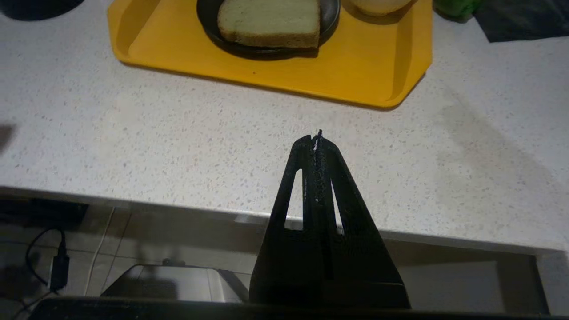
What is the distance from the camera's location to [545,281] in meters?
0.292

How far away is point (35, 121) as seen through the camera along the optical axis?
0.331m

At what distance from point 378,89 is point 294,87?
0.104 meters

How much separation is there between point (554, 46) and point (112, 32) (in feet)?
1.918

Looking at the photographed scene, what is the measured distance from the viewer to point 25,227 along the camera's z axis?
1047 mm

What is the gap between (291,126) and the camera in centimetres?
32.8

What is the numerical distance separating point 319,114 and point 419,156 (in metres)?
0.120

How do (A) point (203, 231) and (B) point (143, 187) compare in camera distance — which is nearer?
(B) point (143, 187)

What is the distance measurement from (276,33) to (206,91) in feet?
0.359

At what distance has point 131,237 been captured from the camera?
3.392 ft

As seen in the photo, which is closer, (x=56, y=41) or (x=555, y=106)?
(x=555, y=106)

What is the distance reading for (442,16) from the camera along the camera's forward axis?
0.417 m

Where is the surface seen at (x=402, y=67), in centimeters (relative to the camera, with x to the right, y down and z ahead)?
(14.1, -11.3, 34.8)

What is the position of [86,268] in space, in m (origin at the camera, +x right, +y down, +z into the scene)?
(-0.693, 0.373, 0.983)

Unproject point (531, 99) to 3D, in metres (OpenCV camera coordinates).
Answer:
(0.299, -0.075, 0.350)

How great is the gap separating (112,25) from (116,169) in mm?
193

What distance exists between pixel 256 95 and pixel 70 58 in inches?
9.93

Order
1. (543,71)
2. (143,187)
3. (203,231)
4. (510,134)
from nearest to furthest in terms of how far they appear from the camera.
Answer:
1. (143,187)
2. (510,134)
3. (543,71)
4. (203,231)

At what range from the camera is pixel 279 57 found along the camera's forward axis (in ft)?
1.221

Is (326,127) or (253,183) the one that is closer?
(253,183)

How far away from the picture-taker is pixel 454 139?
1.061 feet

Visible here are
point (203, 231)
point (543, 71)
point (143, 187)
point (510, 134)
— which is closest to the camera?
point (143, 187)

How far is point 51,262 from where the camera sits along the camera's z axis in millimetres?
994
